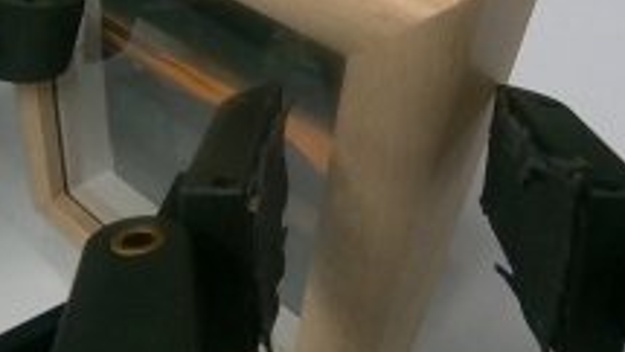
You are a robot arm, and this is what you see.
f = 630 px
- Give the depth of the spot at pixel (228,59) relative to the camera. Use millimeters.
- 111 millimeters, roughly.
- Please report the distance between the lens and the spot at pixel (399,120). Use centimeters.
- I'd say 8 centimeters.
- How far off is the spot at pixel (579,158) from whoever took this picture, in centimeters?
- It's 8 centimeters away.
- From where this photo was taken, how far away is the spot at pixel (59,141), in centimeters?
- About 18 centimeters.
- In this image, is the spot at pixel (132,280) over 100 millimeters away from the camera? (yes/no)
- No.
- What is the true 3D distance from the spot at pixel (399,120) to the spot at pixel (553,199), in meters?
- The distance is about 0.02 meters.
